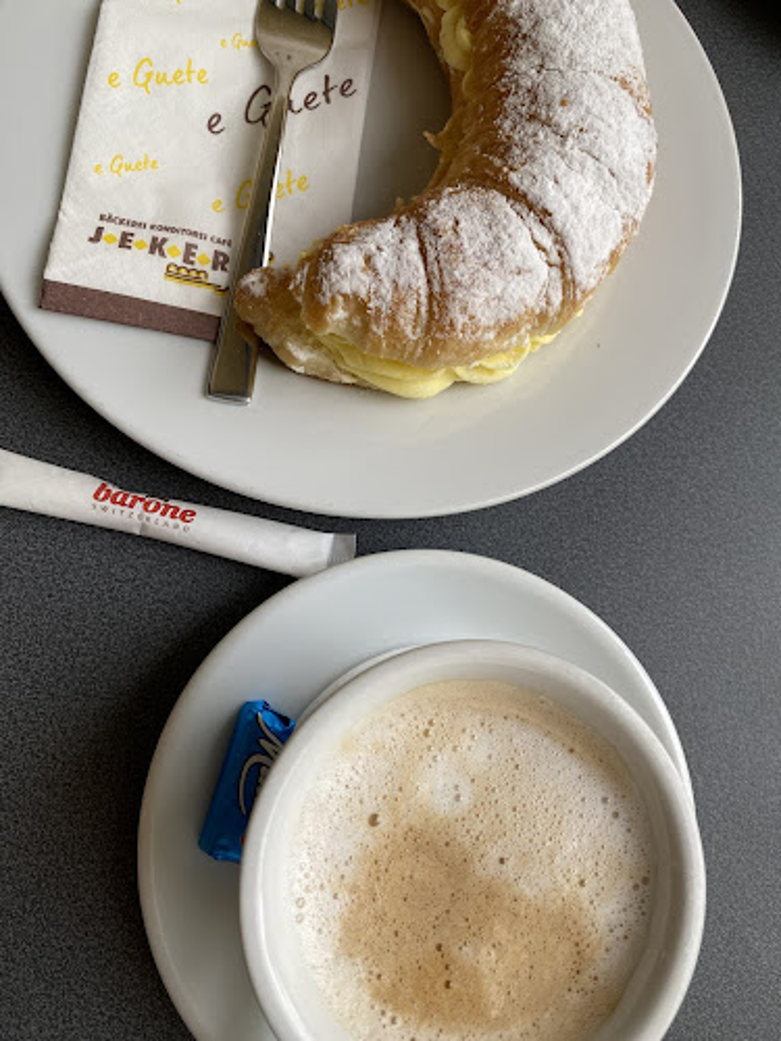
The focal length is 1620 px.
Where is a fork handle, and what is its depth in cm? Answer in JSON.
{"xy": [250, 255], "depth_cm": 45.7}
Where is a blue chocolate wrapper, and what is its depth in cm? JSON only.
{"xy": [242, 777], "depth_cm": 43.5}
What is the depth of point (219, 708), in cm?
44.3
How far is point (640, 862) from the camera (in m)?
0.410
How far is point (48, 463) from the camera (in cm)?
46.8
